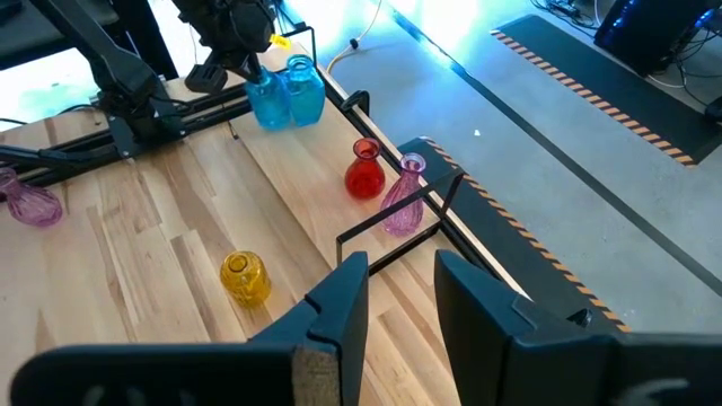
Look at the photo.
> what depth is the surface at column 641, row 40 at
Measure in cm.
229.8 centimetres
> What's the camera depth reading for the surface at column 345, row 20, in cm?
256.9 centimetres
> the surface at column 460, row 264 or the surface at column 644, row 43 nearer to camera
The surface at column 460, row 264
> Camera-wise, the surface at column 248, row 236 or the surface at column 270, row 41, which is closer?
The surface at column 270, row 41
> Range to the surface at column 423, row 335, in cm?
55.0 centimetres
